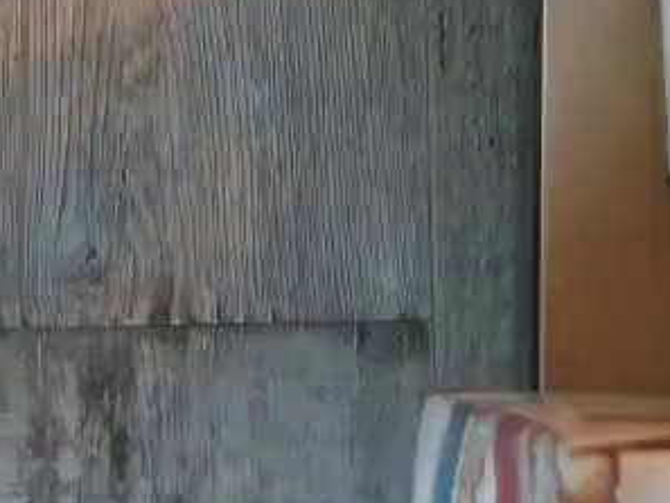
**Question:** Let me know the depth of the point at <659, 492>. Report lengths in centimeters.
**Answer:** Somewhere near 12.2 cm.

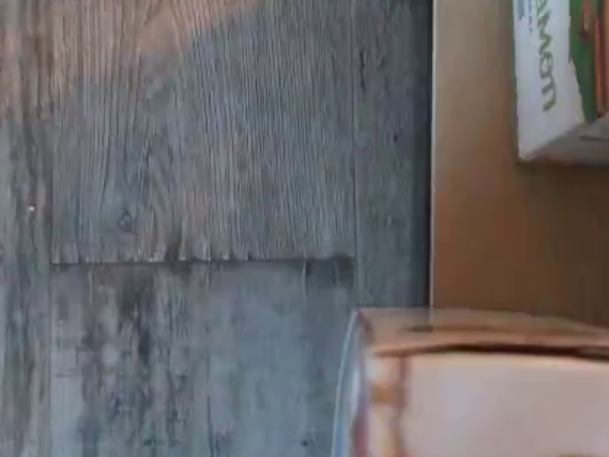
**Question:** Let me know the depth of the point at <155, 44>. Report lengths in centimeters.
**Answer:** Somewhere near 40.2 cm.

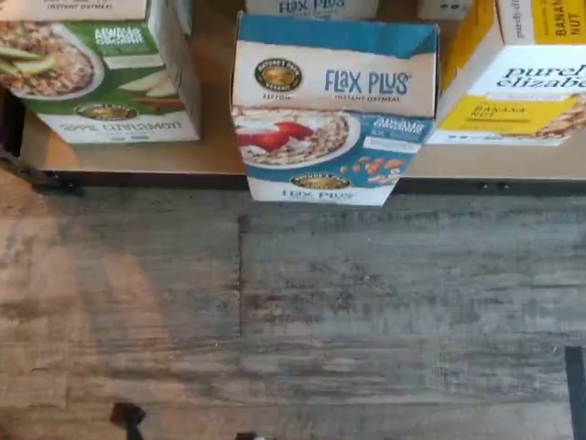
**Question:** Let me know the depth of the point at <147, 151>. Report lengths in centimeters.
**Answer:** Somewhere near 53.7 cm.

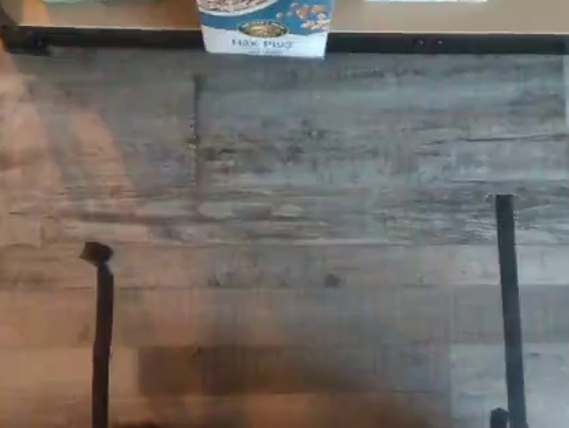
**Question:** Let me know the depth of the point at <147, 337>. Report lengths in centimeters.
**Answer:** Somewhere near 92.8 cm.

